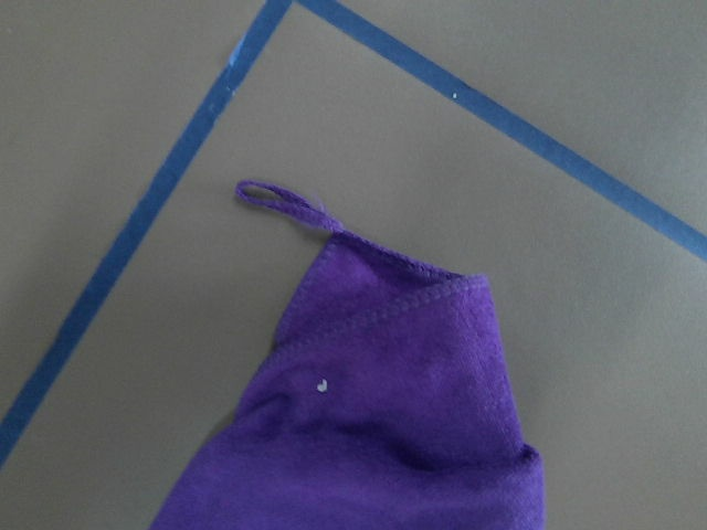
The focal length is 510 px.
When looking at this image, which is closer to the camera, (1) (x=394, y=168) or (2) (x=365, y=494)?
(2) (x=365, y=494)

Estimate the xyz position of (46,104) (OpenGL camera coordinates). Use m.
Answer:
(-0.132, 0.068, -0.218)

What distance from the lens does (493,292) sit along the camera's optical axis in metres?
0.235

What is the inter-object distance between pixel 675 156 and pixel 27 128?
0.293 m

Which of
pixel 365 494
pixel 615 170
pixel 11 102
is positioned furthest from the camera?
pixel 615 170

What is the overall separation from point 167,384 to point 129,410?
1.9 cm

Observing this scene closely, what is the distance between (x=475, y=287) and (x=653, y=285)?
0.106 meters

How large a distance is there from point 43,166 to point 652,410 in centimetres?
29.8

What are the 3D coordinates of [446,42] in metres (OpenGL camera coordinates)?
(0.042, 0.100, -0.231)

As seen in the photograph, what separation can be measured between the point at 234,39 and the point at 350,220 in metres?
0.094

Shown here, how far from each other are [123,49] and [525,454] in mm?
236

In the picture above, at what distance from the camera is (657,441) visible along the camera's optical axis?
243 millimetres

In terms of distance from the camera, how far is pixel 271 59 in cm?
22.5

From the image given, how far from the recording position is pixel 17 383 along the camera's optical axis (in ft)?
0.719

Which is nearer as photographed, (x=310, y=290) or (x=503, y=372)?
(x=503, y=372)

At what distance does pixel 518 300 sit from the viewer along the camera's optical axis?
0.236 m

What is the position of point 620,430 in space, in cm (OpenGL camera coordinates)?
(12.5, -7.9, -24.1)

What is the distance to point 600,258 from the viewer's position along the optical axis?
239 millimetres

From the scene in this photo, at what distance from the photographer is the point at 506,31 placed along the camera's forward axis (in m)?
0.233

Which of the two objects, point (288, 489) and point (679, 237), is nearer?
point (288, 489)

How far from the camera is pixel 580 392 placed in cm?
23.9

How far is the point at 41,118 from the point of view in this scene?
0.716 feet

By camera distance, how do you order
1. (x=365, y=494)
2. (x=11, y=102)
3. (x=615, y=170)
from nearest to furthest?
(x=365, y=494) → (x=11, y=102) → (x=615, y=170)
